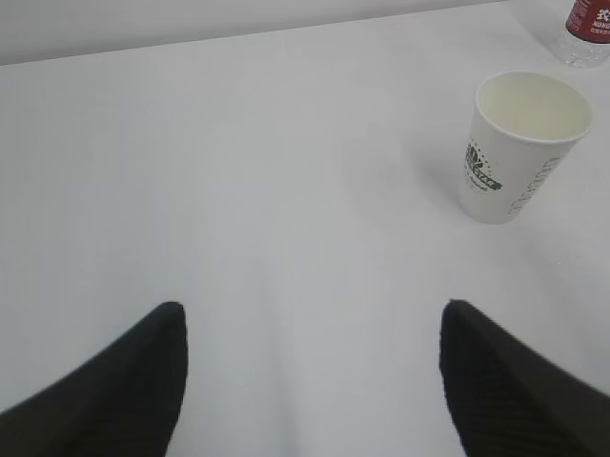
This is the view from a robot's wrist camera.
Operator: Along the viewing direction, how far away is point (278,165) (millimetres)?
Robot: 478 millimetres.
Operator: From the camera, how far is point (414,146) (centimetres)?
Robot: 50 centimetres.
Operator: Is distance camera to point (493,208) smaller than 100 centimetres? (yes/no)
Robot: Yes.
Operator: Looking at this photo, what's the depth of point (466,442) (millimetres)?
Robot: 95 millimetres.
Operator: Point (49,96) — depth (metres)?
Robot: 0.55 metres.
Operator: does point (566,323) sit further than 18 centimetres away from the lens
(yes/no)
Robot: Yes.
